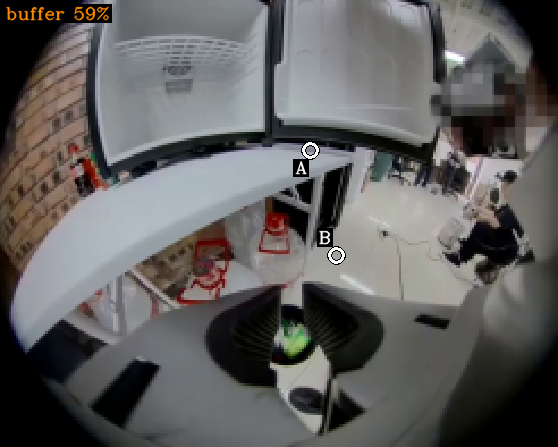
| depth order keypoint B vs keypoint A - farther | keypoint B |
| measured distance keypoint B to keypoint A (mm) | 656 |
